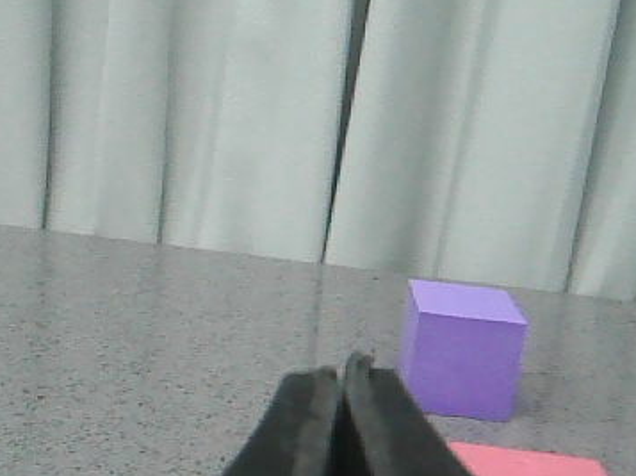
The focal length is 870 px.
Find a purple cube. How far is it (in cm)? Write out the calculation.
Pixel: (465, 332)
Opposite edges: (454, 413), (470, 286)
Size in pixels = sqrt((470 - 454)**2 + (413 - 286)**2) = 128 px
Real size ~ 7.7 cm
Distance = focal length * real size / size in pixels = 870 * 7.7 / 128 = 52.3 cm
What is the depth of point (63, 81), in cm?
73.1
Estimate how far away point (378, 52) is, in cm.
70.7
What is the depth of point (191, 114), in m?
0.736
